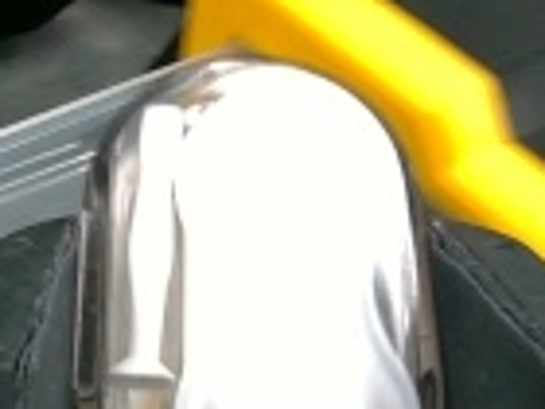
> How far does the camera sit from the point at pixel (258, 309), in centimetres? Return JSON.
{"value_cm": 8.0}
> Compare the depth of pixel (204, 251) and pixel (64, 56); which is closer to the camera? Return JSON.
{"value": "pixel (204, 251)"}
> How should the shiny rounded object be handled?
Gently, to avoid scratching it
> Which of these two is further from the camera: pixel (21, 107), pixel (223, 243)? Return JSON.
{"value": "pixel (21, 107)"}
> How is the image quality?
Blurry, with overexposed glare
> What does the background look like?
Dark grey and black, blurry
> What distance is pixel (531, 64) from the camera at, in centimetres? Return JSON.
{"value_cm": 16.5}
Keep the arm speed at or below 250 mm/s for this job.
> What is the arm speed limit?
250 mm/s
